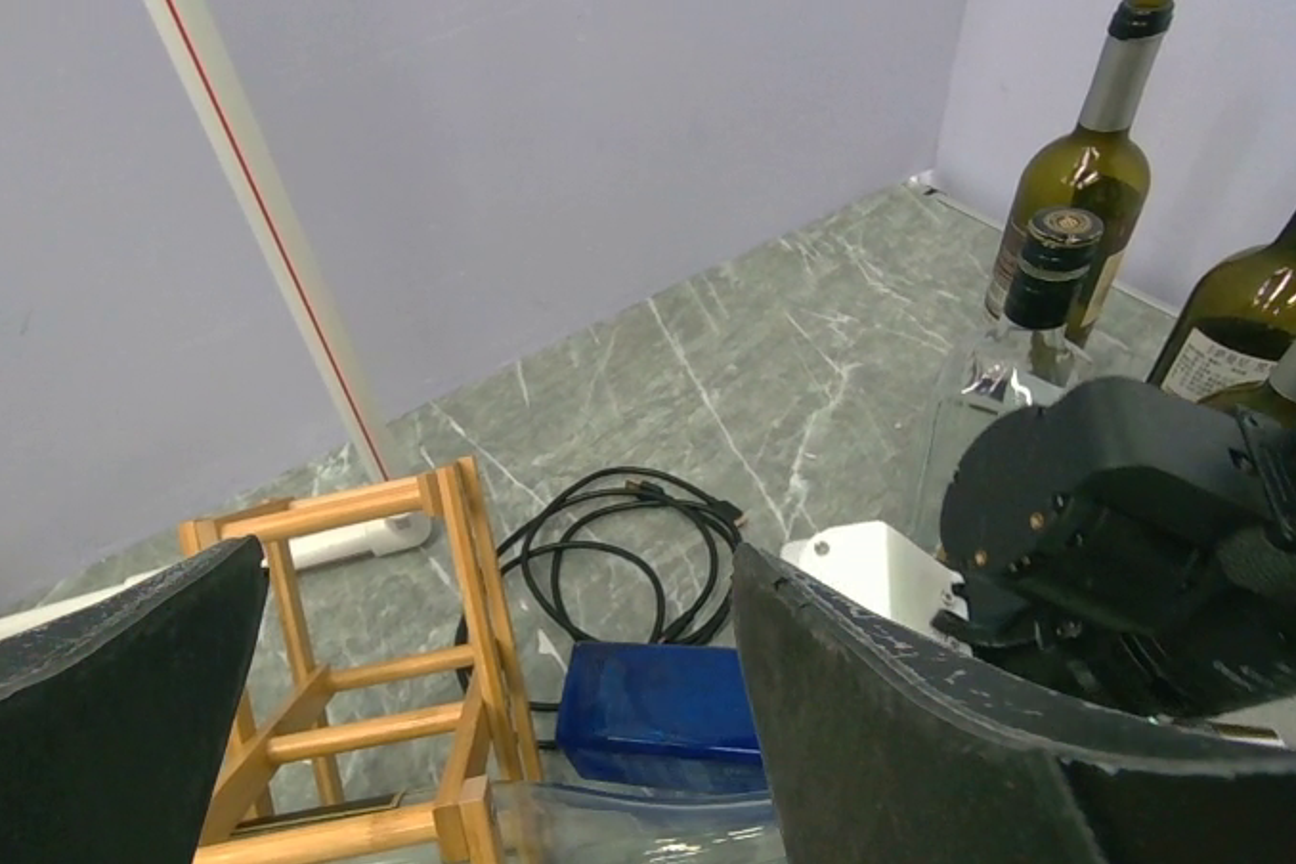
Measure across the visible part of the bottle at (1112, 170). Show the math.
True span ≈ 6.7 cm
Endpoints: (1047, 145), (1149, 184)
Span in pixels = √((1149 - 1047)² + (184 - 145)²) = 109 px
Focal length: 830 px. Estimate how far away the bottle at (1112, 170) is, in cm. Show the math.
Depth = focal length · true span / span in pixels = 830 · 6.7 / 109 = 51.0 cm
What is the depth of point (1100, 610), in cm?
24.0
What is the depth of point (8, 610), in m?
0.697
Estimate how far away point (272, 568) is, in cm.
45.1
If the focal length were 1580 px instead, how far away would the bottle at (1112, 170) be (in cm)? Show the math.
Depth = focal length · true span / span in pixels = 1580 · 6.7 / 109 = 97.1 cm
